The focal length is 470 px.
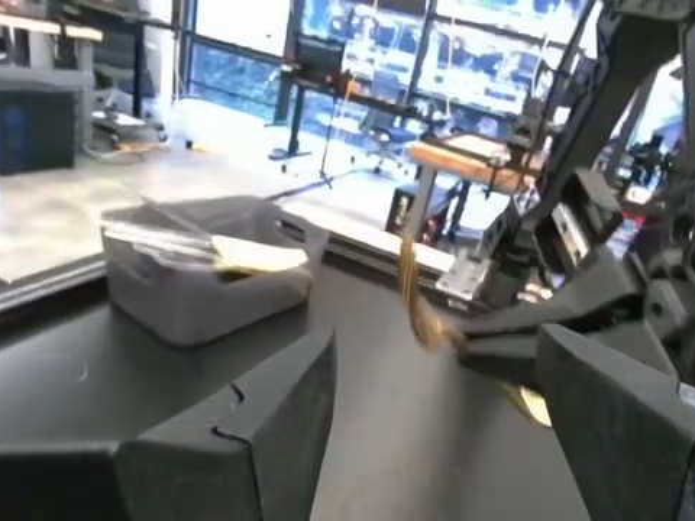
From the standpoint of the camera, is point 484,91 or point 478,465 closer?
point 478,465

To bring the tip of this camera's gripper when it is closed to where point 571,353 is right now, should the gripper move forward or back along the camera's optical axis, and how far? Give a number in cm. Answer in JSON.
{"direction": "back", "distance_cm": 2.3}

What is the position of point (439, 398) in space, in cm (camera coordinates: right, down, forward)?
(8.4, 12.6, 42.0)

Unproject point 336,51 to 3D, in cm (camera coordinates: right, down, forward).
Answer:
(-8.6, -179.4, 405.6)

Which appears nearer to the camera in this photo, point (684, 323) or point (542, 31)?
point (684, 323)

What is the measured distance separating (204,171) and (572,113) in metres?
3.551

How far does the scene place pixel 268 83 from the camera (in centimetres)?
446.2

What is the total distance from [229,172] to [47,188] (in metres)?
1.284

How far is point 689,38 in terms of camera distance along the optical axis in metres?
0.310

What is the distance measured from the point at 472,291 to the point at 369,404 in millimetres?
261

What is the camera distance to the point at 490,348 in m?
0.186

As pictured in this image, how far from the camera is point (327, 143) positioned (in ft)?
14.182

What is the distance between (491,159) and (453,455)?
163.9 centimetres

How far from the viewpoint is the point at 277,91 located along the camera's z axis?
4457 mm

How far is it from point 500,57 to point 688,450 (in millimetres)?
4253

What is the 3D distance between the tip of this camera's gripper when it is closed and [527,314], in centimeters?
9.8

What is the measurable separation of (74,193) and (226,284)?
9.406ft

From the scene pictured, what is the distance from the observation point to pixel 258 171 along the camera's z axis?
13.123 feet

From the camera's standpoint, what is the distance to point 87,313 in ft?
1.466

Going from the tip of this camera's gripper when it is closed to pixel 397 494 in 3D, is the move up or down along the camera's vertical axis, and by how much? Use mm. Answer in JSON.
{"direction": "down", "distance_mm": 140}

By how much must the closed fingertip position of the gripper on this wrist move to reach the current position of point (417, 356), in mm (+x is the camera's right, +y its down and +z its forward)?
(51, 79, 368)

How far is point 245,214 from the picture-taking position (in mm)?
589

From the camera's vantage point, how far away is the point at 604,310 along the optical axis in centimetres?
19.2

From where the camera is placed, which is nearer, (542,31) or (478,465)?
(478,465)

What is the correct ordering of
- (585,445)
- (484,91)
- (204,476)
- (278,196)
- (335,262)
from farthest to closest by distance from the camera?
(484,91) → (278,196) → (335,262) → (585,445) → (204,476)

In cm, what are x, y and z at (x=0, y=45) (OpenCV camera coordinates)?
(-218.5, -136.3, 320.4)

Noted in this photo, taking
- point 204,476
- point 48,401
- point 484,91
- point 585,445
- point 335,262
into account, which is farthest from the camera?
point 484,91
